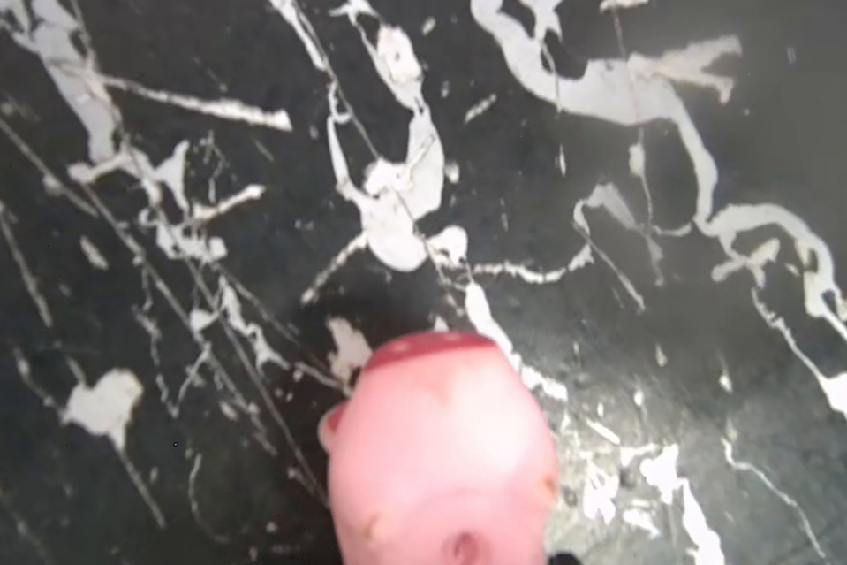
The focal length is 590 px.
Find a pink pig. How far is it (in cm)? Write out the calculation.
Location: (439, 442)
Edge pixels: (337, 533), (558, 483)
Span in pixels = sqrt((558 - 337)^2 + (533 - 483)^2) = 227 px
Real span: about 3.0 cm
Depth = focal length * real span / span in pixels = 590 * 3.0 / 227 = 7.8 cm
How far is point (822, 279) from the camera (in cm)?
12.0
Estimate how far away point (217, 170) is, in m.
0.100
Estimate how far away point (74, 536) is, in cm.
9.2
